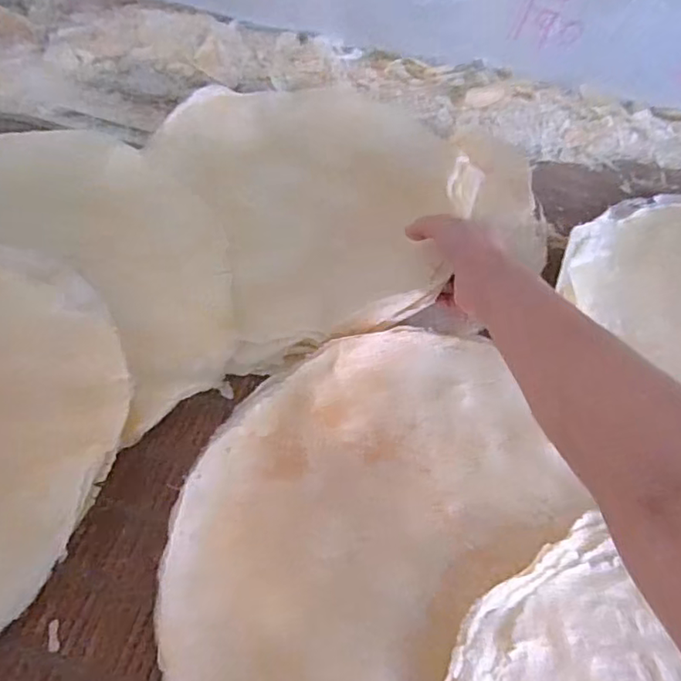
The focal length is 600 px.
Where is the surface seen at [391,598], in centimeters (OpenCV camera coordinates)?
(3.4, 17.1, 39.5)

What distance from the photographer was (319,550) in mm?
408

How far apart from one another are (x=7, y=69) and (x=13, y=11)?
0.323ft

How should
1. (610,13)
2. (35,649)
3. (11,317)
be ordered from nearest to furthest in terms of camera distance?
1. (35,649)
2. (11,317)
3. (610,13)

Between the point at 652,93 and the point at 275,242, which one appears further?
the point at 652,93

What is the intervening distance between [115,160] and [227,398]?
0.870 ft

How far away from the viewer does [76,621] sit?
1.262ft

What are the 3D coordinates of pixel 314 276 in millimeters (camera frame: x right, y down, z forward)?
(-24, -59, 543)

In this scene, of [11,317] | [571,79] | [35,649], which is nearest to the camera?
[35,649]

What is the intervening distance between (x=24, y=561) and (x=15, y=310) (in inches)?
8.26

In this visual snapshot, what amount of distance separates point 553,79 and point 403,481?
0.516 meters

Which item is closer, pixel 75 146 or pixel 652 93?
pixel 75 146

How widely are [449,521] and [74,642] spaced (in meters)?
0.259

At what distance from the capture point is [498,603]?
1.260 feet

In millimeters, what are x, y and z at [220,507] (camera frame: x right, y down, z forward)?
(-84, 116, 415)

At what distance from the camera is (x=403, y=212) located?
1.894ft

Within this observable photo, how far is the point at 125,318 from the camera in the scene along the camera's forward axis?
502 mm

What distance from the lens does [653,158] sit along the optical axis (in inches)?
26.46

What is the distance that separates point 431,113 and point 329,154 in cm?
16.2

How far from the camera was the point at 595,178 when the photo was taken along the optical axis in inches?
25.97

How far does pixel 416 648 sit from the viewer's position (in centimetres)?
37.8

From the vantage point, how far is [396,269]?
54.1 centimetres

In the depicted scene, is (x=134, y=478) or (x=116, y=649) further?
(x=134, y=478)
